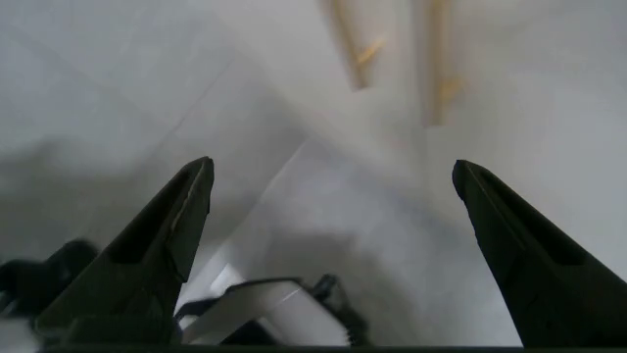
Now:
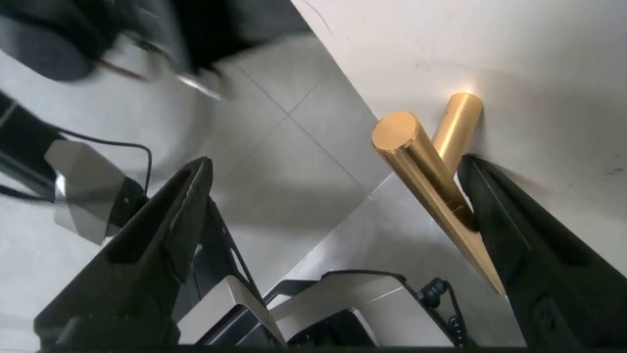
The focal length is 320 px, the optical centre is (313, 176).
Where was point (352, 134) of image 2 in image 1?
[236, 148]
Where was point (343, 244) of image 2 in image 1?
[240, 250]
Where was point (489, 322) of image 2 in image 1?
[372, 291]
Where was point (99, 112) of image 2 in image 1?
out of view
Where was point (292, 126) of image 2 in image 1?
[174, 149]
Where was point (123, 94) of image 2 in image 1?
out of view
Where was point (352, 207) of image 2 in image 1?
[245, 213]
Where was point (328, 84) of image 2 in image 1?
[207, 106]
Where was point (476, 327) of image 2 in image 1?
[363, 298]
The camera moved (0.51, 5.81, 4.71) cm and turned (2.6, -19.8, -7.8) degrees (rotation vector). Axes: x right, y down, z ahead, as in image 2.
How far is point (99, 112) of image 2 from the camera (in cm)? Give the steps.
Match in image 1: out of view, so can't triangulate
Estimated depth ≈ 53.1 cm
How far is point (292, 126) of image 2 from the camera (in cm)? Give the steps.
Match in image 1: (174, 149)
Lens distortion: small
With the camera's turn undone = (174, 149) rotated by (-2.6, 19.8, 7.8) degrees = (296, 155)
Shift in y = 155 - 126 = 29 px
Pixels from centre = 155 - 176 = -21 px
Depth = (focal length × move down - pixels from centre × move ahead) / shift = (320 × 5.81 - (-21) × 4.71) / 29 = (1859.2 - (-98.91)) / 29 = 1958.11 / 29 = 67.5 cm
